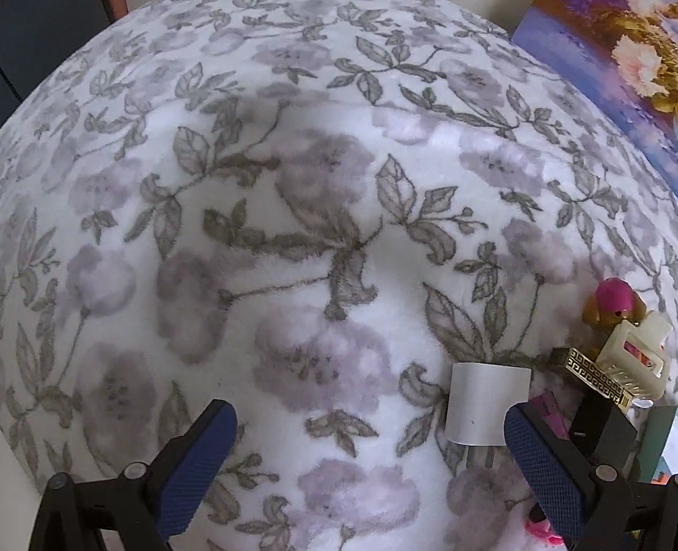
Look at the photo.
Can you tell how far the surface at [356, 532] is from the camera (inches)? 5.2 in.
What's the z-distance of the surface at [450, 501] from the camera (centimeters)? 14.1 cm.
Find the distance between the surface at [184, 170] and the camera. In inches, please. 7.6 in.
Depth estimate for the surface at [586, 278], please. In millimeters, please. 190 mm.
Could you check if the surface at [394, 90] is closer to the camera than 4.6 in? No.
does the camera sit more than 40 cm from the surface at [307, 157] No.
